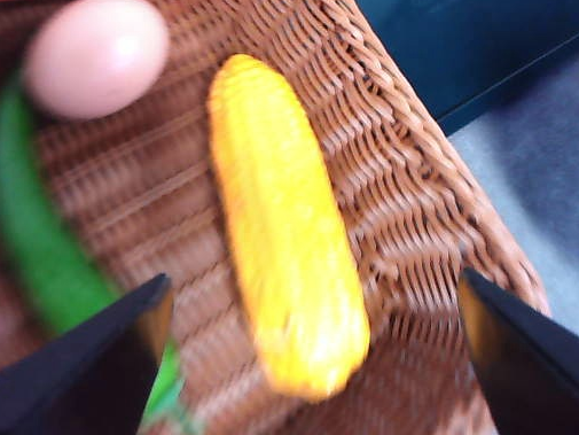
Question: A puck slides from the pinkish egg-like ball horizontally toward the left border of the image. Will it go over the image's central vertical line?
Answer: No.

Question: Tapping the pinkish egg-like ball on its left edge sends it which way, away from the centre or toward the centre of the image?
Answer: Toward the centre.

